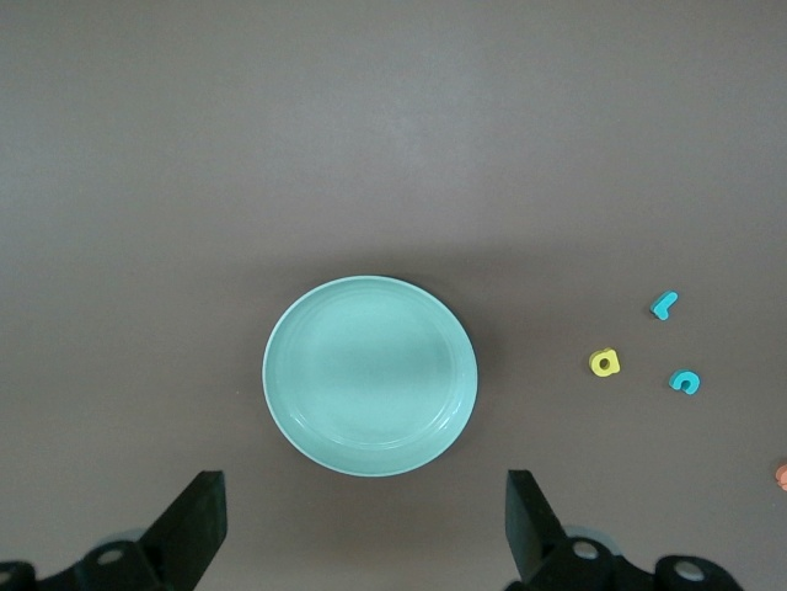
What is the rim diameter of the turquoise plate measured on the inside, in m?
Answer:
0.19
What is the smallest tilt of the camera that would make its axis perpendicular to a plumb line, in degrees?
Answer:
77
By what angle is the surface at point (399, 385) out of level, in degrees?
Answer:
2
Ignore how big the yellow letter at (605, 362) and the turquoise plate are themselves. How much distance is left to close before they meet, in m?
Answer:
0.11
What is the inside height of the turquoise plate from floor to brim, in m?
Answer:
0.02
